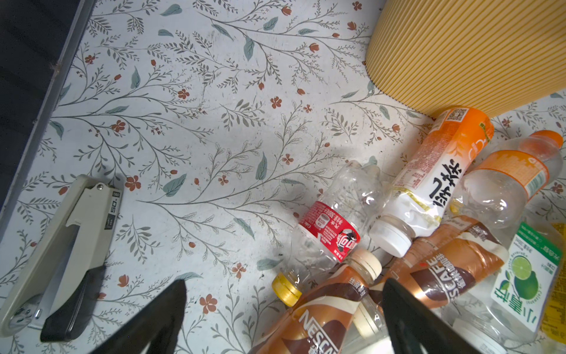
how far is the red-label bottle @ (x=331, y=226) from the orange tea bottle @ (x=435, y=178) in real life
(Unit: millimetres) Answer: 129
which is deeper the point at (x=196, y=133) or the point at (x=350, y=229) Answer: point at (x=196, y=133)
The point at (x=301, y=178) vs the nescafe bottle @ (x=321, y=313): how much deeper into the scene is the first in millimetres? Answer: 74
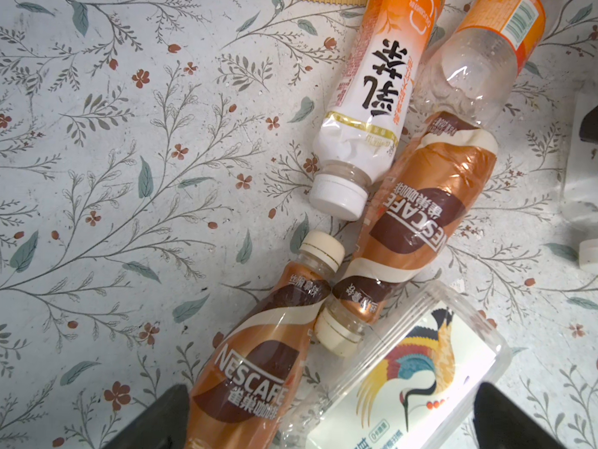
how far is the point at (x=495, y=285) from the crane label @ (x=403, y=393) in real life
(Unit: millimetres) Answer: 120
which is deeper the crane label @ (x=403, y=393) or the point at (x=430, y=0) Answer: point at (x=430, y=0)
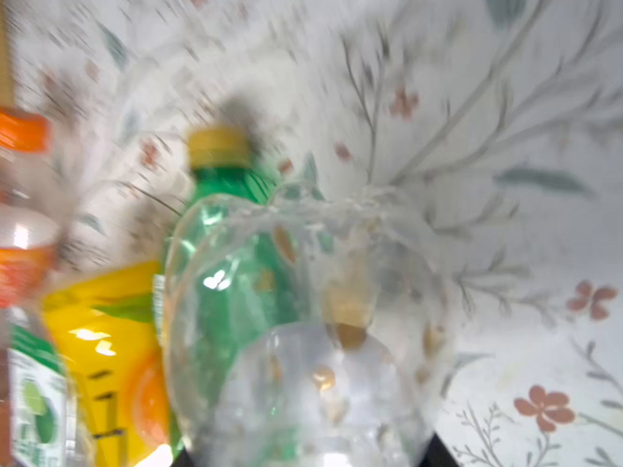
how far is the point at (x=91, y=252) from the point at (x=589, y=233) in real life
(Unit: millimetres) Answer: 285
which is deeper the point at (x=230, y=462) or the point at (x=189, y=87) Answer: point at (x=189, y=87)
